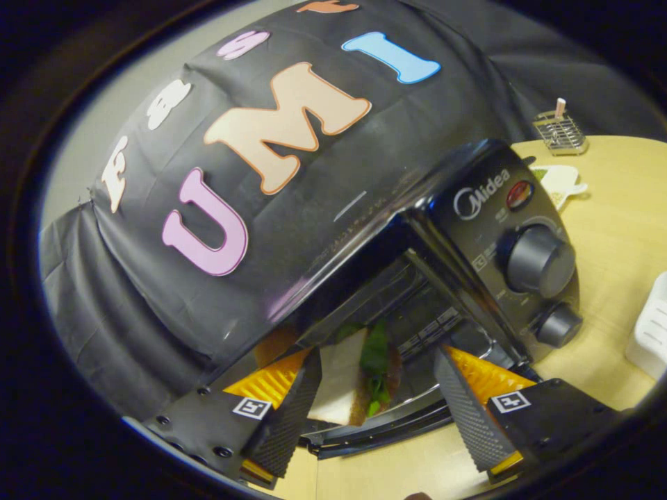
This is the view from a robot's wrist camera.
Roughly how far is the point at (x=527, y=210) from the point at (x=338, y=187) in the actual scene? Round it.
That's roughly 49 cm.

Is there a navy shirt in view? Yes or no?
no

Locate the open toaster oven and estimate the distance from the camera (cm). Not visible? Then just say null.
(x=456, y=278), 8 cm

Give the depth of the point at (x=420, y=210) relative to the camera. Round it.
Somewhere near 7 cm.

